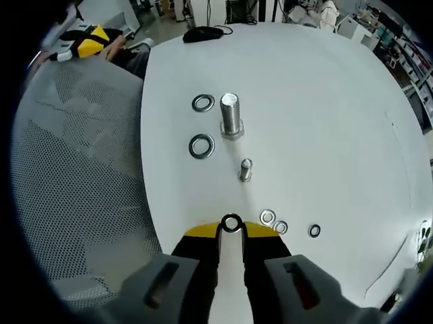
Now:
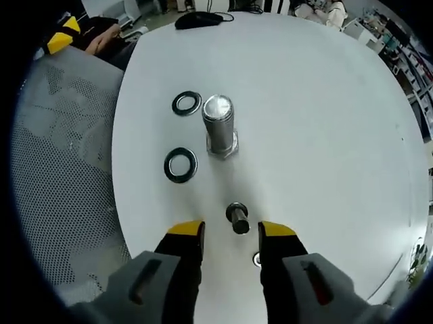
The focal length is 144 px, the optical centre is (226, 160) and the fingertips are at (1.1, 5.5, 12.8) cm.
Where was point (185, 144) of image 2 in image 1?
[204, 131]
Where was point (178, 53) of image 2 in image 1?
[190, 64]
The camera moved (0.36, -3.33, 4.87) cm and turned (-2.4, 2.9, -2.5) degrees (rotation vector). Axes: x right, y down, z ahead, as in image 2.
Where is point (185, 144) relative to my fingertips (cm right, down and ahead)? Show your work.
Match in image 1: (204, 131)
Lens distortion: small
Corrected for the turn = (204, 131) rotated by (2.4, -2.9, 2.5) degrees = (198, 123)
Shift in y = 123 - 144 = -21 px
Pixels from centre = 123 - 160 = -37 px
Depth = (focal length * move down - pixels from centre * move ahead) / shift = (144 * (-3.33) - (-37) * 4.87) / (-21) = (-479.52 - (-180.19)) / (-21) = -299.33 / (-21) = 14.3 cm
Right of the camera: about -4.2 cm
Down from the camera: about -1.7 cm
Offset = (right, down, depth) - fingertips = (-4.2, -1.7, 14.3) - (1.1, 5.5, 12.8) = (-5.3, -7.2, 1.5) cm
Between the fingers? no
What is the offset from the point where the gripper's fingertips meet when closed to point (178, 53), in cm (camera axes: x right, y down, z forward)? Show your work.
Match in image 1: (190, 64)
Lens distortion: too large to triangulate
Estimated depth: about 18.3 cm
Right of the camera: about -8.3 cm
Down from the camera: about -18.3 cm
Offset = (right, down, depth) - fingertips = (-8.3, -18.3, 18.3) - (1.1, 5.5, 12.8) = (-9.4, -23.8, 5.5) cm
Between the fingers? no
